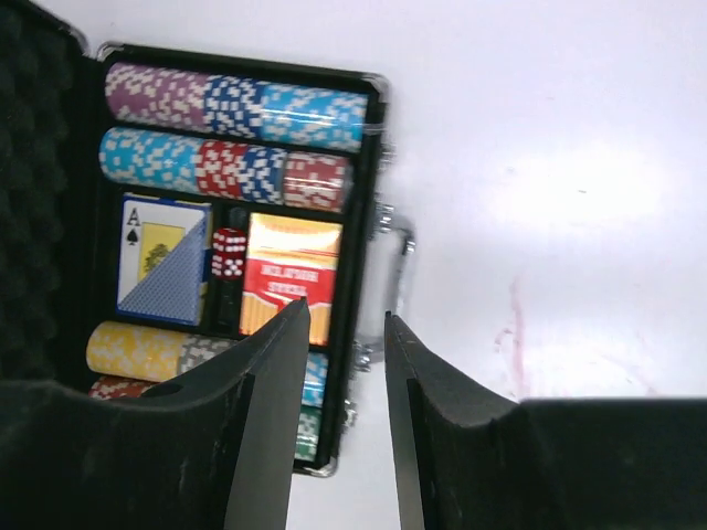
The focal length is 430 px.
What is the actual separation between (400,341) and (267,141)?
23.0 centimetres

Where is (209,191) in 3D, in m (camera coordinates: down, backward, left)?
(-0.055, -0.303, 0.103)

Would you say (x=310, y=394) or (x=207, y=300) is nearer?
(x=310, y=394)

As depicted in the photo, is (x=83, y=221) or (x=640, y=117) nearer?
(x=83, y=221)

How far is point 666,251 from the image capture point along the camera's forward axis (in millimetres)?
333

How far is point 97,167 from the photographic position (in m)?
0.299

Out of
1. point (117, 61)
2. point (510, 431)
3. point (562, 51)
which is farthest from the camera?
point (562, 51)

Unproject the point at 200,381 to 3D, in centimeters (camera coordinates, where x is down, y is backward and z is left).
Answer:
(2.1, -8.0, 2.9)

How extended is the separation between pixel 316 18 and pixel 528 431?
0.357 m

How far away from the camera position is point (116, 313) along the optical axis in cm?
32.5

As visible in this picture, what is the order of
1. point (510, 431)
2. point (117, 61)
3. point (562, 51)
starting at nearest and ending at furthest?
1. point (510, 431)
2. point (117, 61)
3. point (562, 51)

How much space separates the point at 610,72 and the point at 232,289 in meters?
0.329

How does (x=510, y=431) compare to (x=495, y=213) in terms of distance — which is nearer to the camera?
(x=510, y=431)

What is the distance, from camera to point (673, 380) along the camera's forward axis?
13.54 inches

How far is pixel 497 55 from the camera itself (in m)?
0.323

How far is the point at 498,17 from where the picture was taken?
0.320 metres

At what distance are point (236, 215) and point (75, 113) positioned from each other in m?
0.126

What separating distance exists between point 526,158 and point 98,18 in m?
0.346

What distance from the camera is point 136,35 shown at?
0.330 m

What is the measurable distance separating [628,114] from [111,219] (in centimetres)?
39.4

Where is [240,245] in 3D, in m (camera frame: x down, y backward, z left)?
(-0.018, -0.319, 0.086)

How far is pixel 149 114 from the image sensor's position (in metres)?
0.294

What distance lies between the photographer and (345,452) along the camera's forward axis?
0.362 m
